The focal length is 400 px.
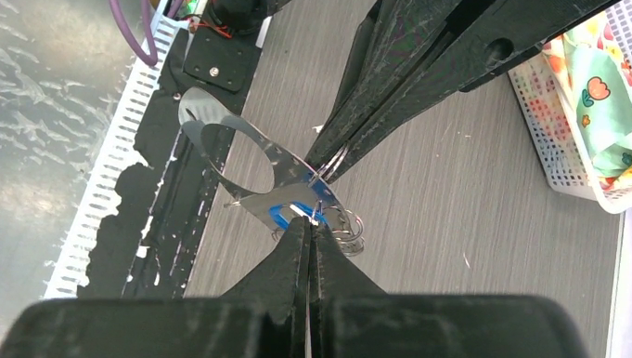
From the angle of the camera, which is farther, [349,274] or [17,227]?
[17,227]

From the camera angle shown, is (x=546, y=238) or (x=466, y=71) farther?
(x=546, y=238)

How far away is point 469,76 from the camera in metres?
0.133

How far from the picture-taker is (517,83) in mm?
638

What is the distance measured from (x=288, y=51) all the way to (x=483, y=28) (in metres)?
0.423

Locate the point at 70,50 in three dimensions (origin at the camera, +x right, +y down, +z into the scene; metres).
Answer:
(-0.261, -0.136, 0.424)

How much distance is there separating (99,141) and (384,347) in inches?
18.23

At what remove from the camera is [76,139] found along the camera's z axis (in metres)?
0.418

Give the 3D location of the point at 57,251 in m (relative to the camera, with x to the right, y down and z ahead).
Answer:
(-0.261, 0.073, 0.403)

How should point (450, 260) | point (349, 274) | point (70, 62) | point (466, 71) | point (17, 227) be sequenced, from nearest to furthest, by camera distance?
point (349, 274)
point (466, 71)
point (17, 227)
point (70, 62)
point (450, 260)

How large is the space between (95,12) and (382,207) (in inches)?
16.35

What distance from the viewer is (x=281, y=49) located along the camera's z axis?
51.6 cm

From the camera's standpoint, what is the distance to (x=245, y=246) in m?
0.474

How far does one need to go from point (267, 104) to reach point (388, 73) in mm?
377

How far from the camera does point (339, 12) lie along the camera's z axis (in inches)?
21.76

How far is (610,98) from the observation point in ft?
1.704

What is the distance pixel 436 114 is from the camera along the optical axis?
0.595 m

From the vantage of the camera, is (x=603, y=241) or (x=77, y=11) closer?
(x=77, y=11)

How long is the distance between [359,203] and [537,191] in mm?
331

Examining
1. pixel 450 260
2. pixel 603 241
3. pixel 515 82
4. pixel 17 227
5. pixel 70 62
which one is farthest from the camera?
pixel 603 241

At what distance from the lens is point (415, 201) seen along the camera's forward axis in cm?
56.7

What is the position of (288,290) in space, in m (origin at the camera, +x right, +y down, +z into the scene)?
(-0.006, 0.023, 0.081)
